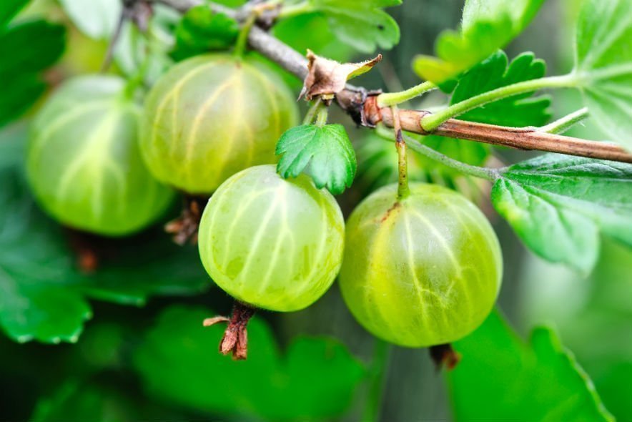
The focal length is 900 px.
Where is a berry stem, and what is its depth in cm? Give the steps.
Location: (400, 157)
Edge pixels: (396, 106), (404, 198)
Size in the image = √((404 − 396)² + (198 − 106)²) = 92 px
Real size ≈ 1.1 cm
Depth = focal length × real size ÷ size in the image = 900 × 1.1 ÷ 92 = 10.8 cm
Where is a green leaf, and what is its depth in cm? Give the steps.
Location: (499, 79)
Edge pixels: (457, 84), (550, 98)
Size in the image = √((550 − 457)² + (98 − 84)²) = 94 px
Real size ≈ 1.2 cm
Depth = focal length × real size ÷ size in the image = 900 × 1.2 ÷ 94 = 11.5 cm
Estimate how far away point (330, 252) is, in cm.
10.7
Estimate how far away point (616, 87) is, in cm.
9.9
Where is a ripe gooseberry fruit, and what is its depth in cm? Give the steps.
Location: (420, 266)
Edge pixels: (367, 197), (469, 332)
Size in the image = √((469 − 367)² + (332 − 197)²) = 169 px
Real size ≈ 2.1 cm
Depth = focal length × real size ÷ size in the image = 900 × 2.1 ÷ 169 = 11.2 cm
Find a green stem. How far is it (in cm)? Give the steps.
Location: (495, 96)
Edge pixels: (421, 121), (574, 74)
Size in the image = √((574 − 421)² + (121 − 74)²) = 160 px
Real size ≈ 1.9 cm
Depth = focal length × real size ÷ size in the image = 900 × 1.9 ÷ 160 = 10.7 cm
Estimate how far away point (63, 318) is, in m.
0.144
